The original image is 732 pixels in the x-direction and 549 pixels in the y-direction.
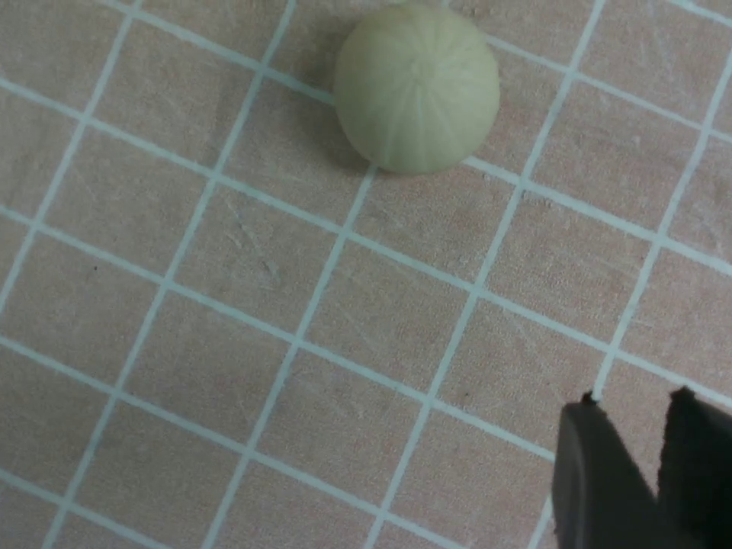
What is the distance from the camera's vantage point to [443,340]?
23.1 centimetres

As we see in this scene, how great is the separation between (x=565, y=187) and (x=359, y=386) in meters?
0.097

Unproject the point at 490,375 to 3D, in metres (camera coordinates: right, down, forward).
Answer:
(0.041, 0.034, 0.230)

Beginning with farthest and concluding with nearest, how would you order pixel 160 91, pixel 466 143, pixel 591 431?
pixel 160 91 > pixel 466 143 > pixel 591 431

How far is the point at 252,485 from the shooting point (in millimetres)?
228

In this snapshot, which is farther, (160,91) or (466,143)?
(160,91)

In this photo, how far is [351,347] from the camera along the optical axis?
232 mm

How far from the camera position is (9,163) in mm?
241

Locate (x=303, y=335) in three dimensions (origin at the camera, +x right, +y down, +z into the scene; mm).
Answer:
(-21, 21, 233)

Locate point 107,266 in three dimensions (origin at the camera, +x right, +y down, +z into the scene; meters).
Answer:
(-0.088, -0.003, 0.237)

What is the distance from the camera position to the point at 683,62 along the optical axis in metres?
0.240

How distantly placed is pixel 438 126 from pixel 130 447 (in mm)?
145

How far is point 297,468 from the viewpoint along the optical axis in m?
0.228

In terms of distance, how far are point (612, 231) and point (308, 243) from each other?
103 mm

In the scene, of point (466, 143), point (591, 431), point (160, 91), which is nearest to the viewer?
point (591, 431)

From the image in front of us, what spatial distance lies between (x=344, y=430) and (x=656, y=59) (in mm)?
165

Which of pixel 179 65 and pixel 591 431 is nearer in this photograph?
pixel 591 431

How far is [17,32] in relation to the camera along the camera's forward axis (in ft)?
0.806

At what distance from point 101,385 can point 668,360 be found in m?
0.189

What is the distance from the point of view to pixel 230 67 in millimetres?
243

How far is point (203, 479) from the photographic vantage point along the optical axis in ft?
0.751

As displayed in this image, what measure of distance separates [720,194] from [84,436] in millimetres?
228

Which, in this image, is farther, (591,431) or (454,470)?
(454,470)
